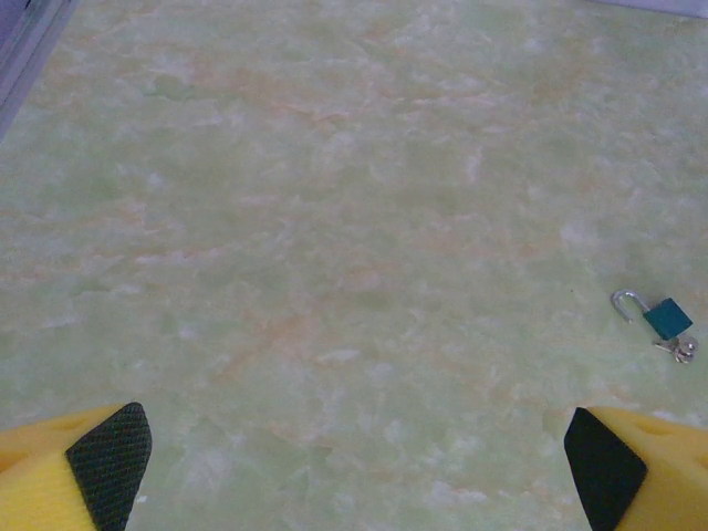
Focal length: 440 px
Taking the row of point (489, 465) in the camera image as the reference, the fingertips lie above it.
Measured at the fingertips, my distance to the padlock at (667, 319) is 33.1 centimetres.
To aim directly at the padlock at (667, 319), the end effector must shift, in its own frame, down.
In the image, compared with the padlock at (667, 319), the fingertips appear lower.
